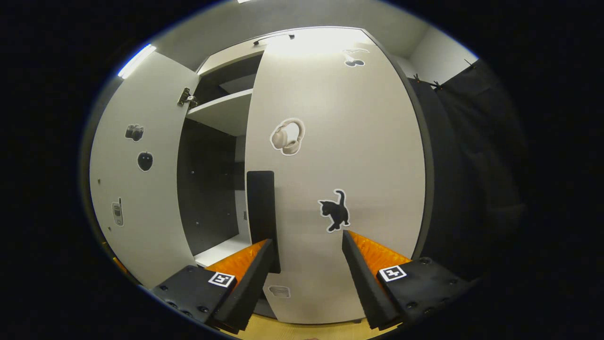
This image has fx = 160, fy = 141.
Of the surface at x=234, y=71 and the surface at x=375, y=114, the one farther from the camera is the surface at x=234, y=71.
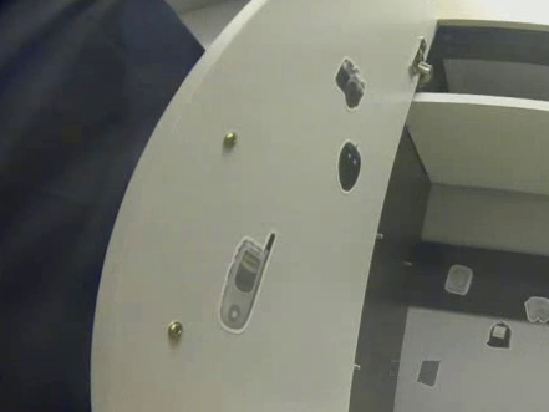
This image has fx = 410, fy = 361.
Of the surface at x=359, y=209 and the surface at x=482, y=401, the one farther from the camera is the surface at x=482, y=401.
